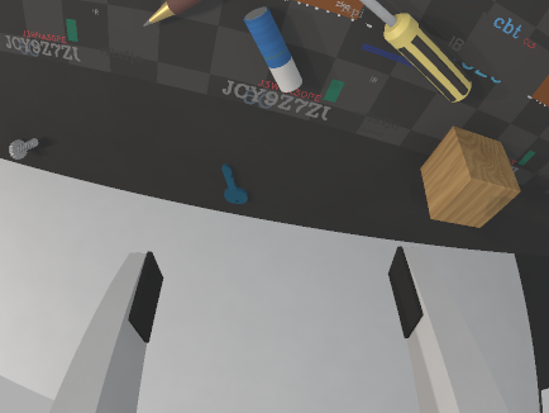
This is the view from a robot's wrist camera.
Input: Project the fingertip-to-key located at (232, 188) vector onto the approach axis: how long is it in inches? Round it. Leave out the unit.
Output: 6
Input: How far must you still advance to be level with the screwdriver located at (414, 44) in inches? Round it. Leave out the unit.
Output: 3
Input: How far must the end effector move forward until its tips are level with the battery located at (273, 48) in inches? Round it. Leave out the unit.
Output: 4
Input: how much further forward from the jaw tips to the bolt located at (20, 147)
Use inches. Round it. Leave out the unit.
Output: 6
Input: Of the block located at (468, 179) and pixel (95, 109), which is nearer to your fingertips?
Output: block located at (468, 179)
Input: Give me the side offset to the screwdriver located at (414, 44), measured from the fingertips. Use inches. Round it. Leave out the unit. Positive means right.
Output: 3
